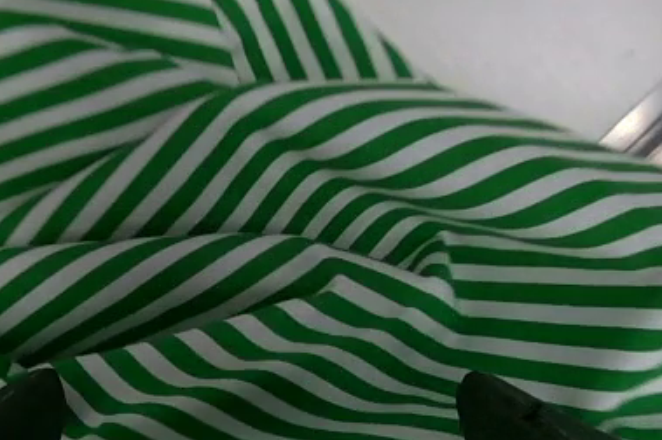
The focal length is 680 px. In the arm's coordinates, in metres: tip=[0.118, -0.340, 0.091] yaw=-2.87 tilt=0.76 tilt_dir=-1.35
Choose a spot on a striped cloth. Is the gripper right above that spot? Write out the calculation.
Striped cloth: at (41, 124)
Spot straight below the gripper: (262, 372)
Gap right in the image ≈ -0.060 m
Gap up in the image ≈ 0.063 m
Image right, in the arm's axes = (cos(yaw), sin(yaw)) = (cos(-2.87), sin(-2.87)) = (-0.963, -0.268)
Image up, in the arm's axes = (-sin(yaw), cos(yaw)) = (0.268, -0.963)
Move = gap right × image right + gap up × image up = -0.060 × (-0.963, -0.268) + 0.063 × (0.268, -0.963) = (0.075, -0.045) m
New position = tip + move = (0.118, -0.340) + (0.075, -0.045) = (0.193, -0.385) m
Length of the move = √(0.075² + (-0.045)²) = 0.087 m
Lined up (within 0.02 m)? 0.087 ≥ 0.02, so no
